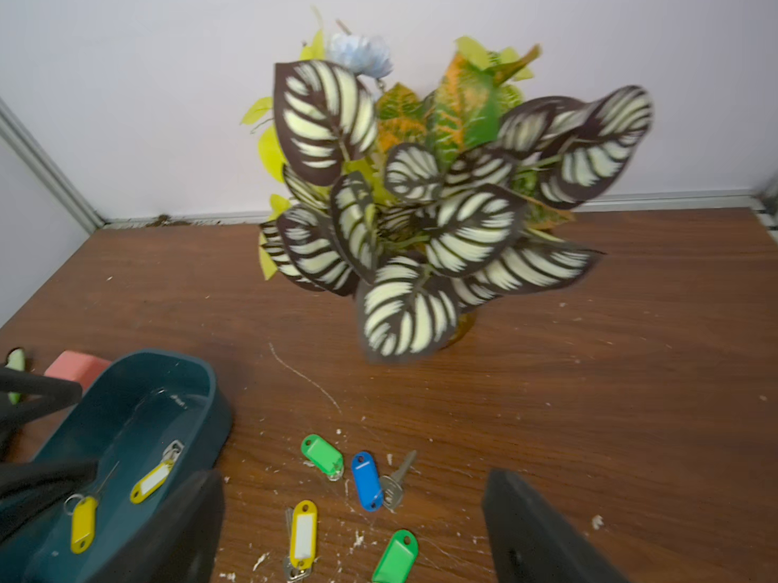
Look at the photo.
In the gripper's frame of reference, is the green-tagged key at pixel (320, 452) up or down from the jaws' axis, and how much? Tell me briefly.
It's 0.210 m down.
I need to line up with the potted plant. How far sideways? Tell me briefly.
Looks like 0.046 m to the right.
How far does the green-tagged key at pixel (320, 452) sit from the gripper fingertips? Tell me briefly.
The gap is 0.284 m.
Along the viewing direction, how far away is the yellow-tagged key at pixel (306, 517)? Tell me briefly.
Depth: 0.324 m.
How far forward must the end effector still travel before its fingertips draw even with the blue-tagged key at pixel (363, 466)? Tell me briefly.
It's 0.171 m.
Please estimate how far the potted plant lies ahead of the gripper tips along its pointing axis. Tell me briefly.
0.121 m ahead.
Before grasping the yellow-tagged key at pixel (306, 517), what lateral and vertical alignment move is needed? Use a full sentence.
0.032 m to the left and 0.229 m down should do it.
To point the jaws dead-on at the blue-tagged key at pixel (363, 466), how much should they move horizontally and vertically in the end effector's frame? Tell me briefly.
It's 0.020 m to the right and 0.202 m down.
